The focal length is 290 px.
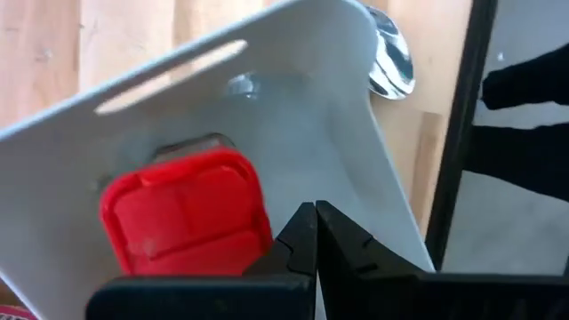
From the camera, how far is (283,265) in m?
0.06

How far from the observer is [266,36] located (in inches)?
4.17

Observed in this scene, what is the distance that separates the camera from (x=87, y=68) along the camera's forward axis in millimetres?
148

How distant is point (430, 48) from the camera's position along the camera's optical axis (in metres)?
0.19

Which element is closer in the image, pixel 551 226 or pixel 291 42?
pixel 291 42

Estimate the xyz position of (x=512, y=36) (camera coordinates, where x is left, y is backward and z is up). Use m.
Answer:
(-0.925, -1.168, 0.516)

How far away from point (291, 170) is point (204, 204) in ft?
0.32

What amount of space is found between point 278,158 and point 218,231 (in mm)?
93

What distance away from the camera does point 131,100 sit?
0.504 ft

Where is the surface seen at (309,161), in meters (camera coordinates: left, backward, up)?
(-0.014, -0.182, 0.001)

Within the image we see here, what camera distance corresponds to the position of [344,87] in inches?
5.41

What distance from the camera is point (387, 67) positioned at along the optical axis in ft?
0.53

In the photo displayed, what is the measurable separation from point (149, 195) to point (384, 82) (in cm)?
13.6

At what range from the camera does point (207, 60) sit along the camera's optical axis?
159 mm

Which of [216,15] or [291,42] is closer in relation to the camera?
[291,42]

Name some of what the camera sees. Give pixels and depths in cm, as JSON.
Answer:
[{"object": "white bin", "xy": [356, 116], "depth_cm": 13.9}, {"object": "red-capped jar", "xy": [186, 213], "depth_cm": 8.7}]

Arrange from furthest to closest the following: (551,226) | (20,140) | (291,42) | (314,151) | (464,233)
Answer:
1. (551,226)
2. (464,233)
3. (314,151)
4. (291,42)
5. (20,140)

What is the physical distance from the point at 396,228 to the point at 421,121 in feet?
0.26
